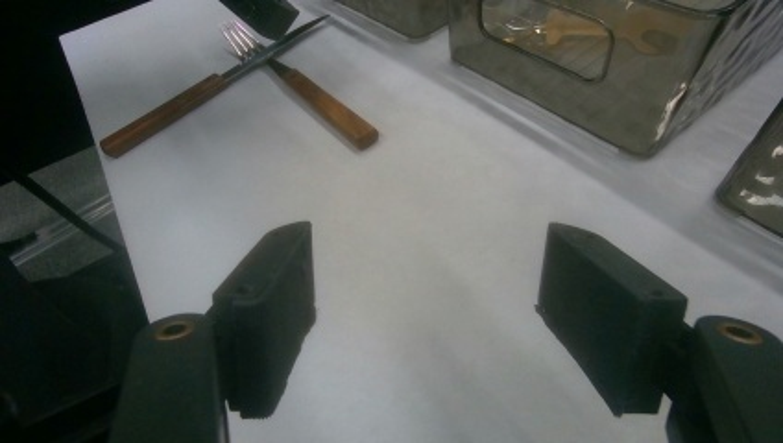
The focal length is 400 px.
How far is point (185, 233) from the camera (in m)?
0.226
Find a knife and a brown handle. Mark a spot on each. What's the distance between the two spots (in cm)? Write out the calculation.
Knife: at (154, 122), depth ≈ 28.6 cm
Brown handle: at (122, 141), depth ≈ 27.8 cm
Offset in the image plane ≈ 2.3 cm
Depth offset = 28.6 - 27.8 = 0.8 cm
Total distance = sqrt(offset in the image plane^2 + depth offset^2) = sqrt(2.3^2 + 0.8^2) = 2.4 cm
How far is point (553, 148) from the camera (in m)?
0.221
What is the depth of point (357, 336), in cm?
17.4
